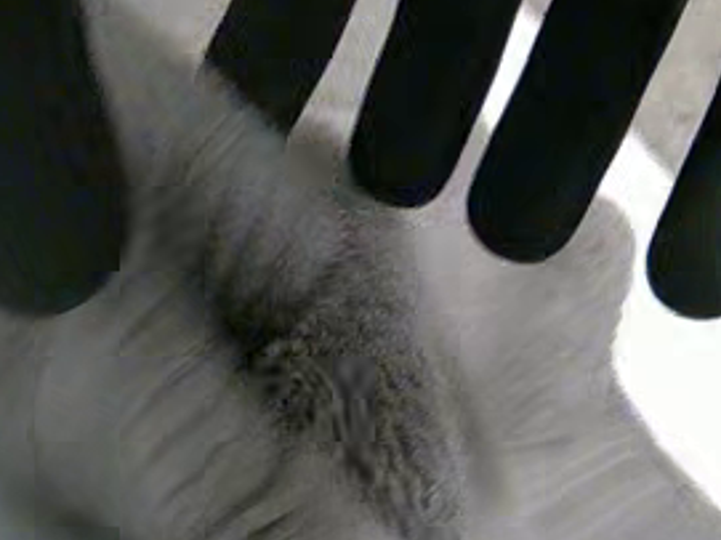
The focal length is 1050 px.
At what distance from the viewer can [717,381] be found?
15.76 inches

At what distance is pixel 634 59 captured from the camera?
0.449 ft

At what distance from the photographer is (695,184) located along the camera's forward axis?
127 millimetres

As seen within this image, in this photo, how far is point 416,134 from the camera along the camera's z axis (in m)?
0.145

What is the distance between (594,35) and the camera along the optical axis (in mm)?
136

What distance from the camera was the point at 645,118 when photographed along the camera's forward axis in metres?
0.576

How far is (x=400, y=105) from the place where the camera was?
144 millimetres

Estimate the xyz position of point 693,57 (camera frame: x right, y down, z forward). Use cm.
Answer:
(17.7, -11.3, 56.1)

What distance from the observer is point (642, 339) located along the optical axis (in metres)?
0.374

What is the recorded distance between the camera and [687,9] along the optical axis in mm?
558
